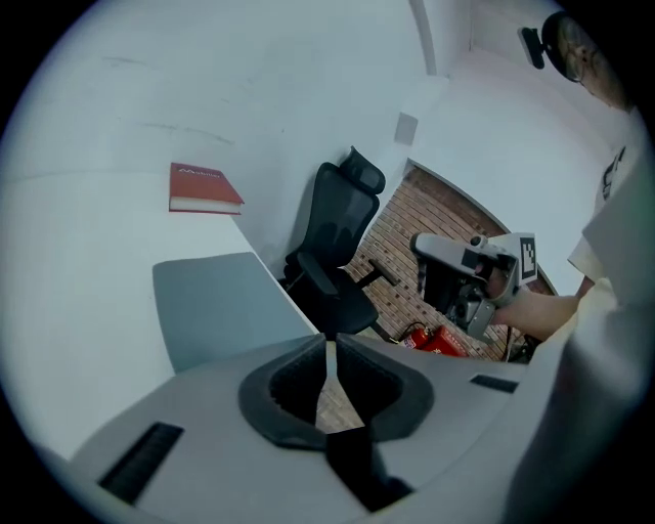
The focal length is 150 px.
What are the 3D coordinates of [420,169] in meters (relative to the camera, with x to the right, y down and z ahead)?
(0.759, -0.769, 1.036)

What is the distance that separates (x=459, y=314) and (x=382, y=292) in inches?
49.62

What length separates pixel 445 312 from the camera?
0.673 ft

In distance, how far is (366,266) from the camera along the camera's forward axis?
4.690ft

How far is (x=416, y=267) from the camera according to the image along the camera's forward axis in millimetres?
1187

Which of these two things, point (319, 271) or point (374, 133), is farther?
point (374, 133)

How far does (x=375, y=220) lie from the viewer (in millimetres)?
1319

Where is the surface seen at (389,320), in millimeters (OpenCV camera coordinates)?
(594, 553, 1366)

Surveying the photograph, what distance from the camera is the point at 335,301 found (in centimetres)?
82.2

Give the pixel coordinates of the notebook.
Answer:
(219,307)

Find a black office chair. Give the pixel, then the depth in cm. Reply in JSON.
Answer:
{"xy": [338, 257], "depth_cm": 101.5}

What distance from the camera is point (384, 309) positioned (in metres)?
1.384

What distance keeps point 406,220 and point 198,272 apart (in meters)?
1.354

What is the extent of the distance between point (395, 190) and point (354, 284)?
0.868 metres

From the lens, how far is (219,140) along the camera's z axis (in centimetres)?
34.9

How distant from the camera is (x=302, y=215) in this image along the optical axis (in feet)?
2.887

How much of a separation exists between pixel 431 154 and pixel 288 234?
3.861 ft

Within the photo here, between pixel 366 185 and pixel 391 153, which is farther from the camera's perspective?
pixel 391 153
